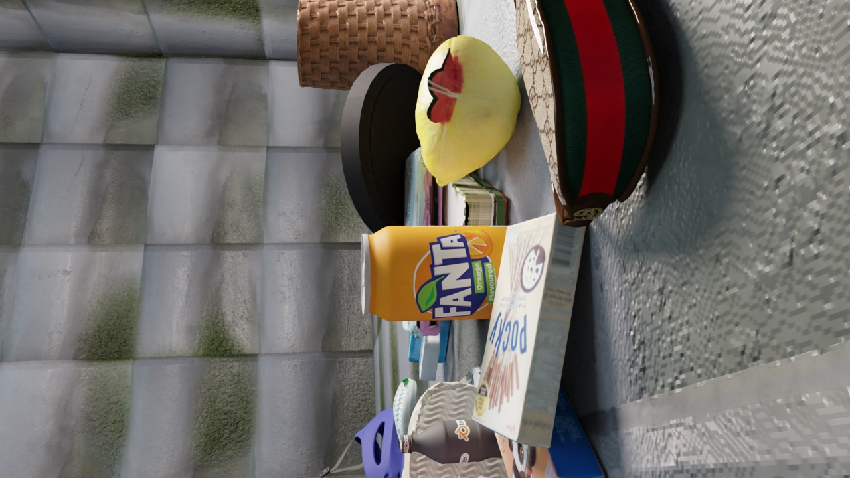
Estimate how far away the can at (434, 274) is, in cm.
51.1
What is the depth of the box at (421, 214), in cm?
69.7
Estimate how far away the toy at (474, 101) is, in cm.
58.2
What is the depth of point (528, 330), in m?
0.41
